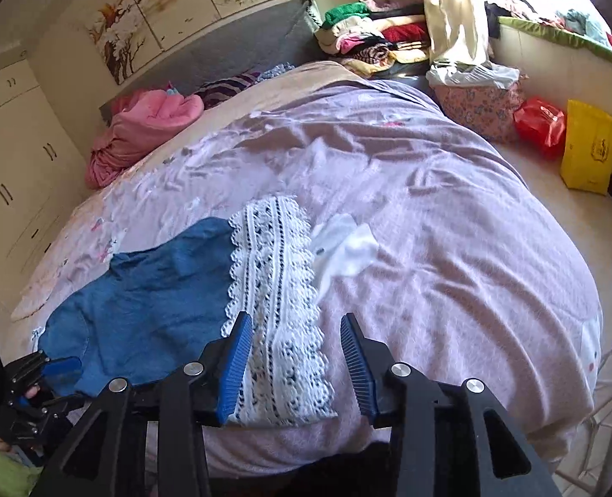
Query: Where in the image do you see a pink blanket, and how far from the camera (in cm)?
Result: <141, 134>, 113 centimeters
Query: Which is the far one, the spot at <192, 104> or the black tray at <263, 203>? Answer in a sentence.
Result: I can't answer that: there isn't a black tray in the photo.
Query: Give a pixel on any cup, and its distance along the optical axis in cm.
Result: I can't see the cup here.
Query: Please report the distance between the lens and the spot at <264, 56>. Roughly is fine. Answer in a sentence.
Result: The depth is 162 centimeters.
